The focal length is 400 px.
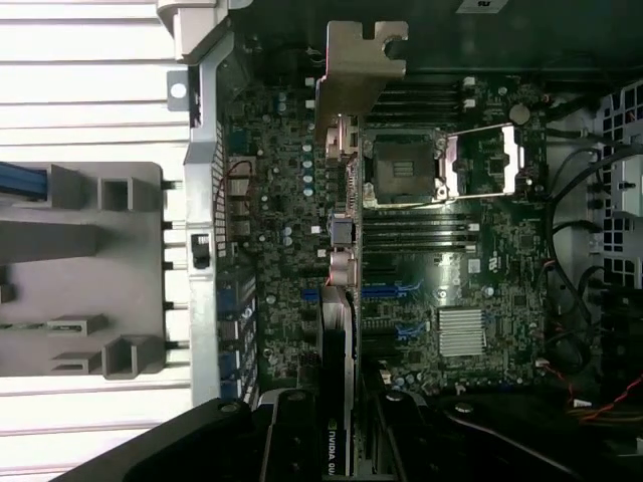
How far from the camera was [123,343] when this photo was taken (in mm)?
371

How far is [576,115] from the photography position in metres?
0.40

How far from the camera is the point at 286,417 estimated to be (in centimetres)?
9.5

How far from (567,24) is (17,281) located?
52.6cm

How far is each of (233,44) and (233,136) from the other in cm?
13.0

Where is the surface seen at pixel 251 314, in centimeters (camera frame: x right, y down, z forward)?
(-5.9, 6.0, 34.1)

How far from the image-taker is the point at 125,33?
0.38m

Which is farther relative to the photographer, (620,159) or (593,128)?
(593,128)

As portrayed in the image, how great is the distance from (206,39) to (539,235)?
1.118 feet

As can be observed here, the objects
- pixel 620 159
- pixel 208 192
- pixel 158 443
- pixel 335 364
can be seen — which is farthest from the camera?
pixel 620 159

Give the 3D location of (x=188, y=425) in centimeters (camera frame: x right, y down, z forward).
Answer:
(-3.0, 4.1, 9.0)

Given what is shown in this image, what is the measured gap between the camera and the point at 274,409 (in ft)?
0.33

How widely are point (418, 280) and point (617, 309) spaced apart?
0.17 metres

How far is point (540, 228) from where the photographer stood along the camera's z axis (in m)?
0.39

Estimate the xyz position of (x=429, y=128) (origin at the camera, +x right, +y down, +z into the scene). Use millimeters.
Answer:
(104, -112, 376)

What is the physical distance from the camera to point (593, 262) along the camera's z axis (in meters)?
0.41

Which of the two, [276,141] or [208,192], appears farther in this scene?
[276,141]

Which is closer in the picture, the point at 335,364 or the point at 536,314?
the point at 335,364

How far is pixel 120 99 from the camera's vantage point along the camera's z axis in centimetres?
38.6

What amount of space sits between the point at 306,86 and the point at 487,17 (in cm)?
15.9

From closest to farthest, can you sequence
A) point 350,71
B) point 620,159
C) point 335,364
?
point 350,71 → point 335,364 → point 620,159

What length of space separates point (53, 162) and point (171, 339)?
0.21 meters

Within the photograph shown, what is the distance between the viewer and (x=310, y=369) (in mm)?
134
